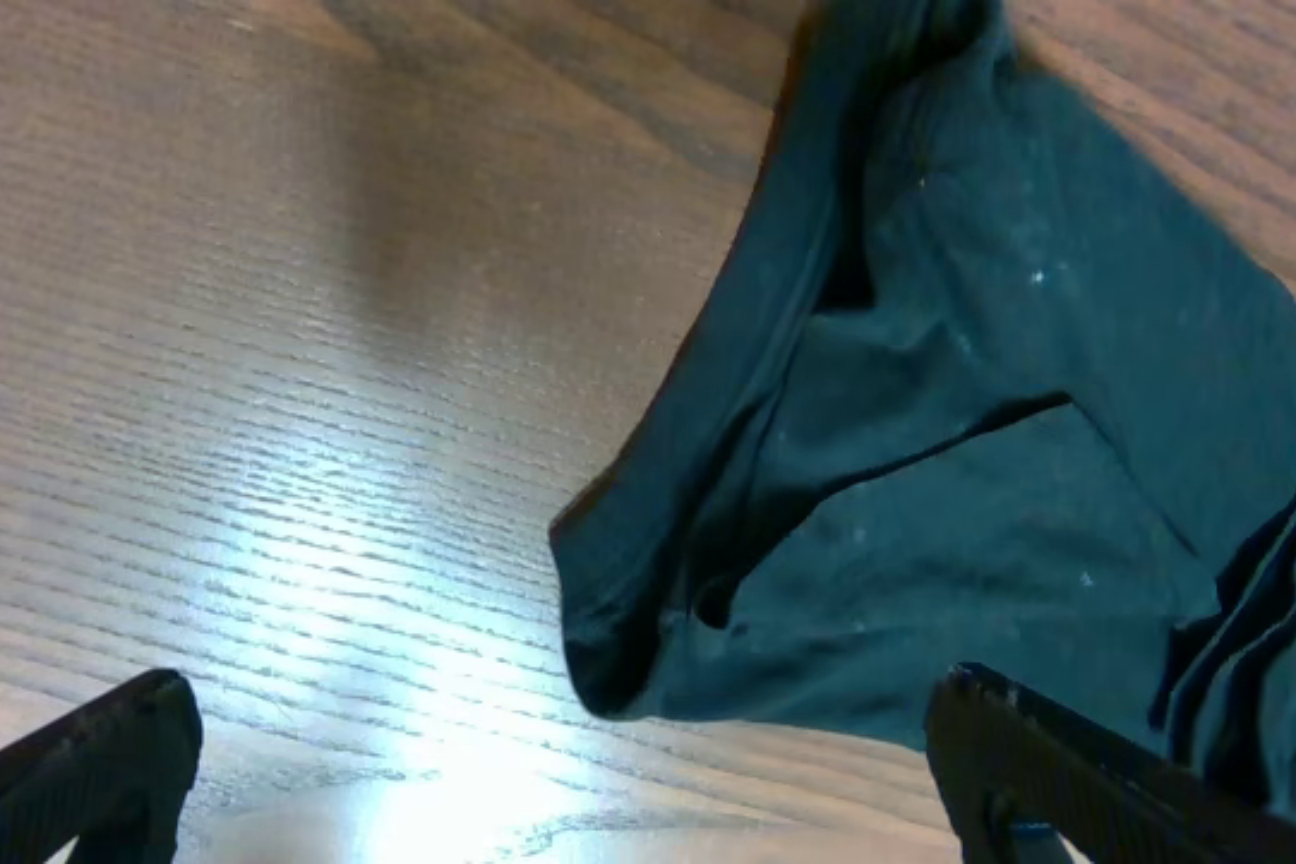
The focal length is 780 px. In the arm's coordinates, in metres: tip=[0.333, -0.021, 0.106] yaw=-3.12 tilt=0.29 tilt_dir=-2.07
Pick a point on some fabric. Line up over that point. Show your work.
Fabric: pixel (973, 459)
Going straight down, the gripper lands at: (497, 472)
Gap right in the picture ≈ 0.137 m
Gap up in the picture ≈ 0.001 m
Picture right, in the arm's axes = (cos(yaw), sin(yaw)) = (cos(-3.12), sin(-3.12)) = (-1.000, -0.022)
Picture up, in the arm's axes = (-sin(yaw), cos(yaw)) = (0.022, -1.000)
Move = gap right × picture right + gap up × picture up = 0.137 × (-1.000, -0.022) + 0.001 × (0.022, -1.000) = (-0.137, -0.004) m
Goal = tip + move = (0.333, -0.021) + (-0.137, -0.004) = (0.196, -0.025) m
Distance to move = √((-0.137)² + (-0.004)²) = 0.137 m
Lined up already (within 0.02 m)? 0.137 ≥ 0.02, so no
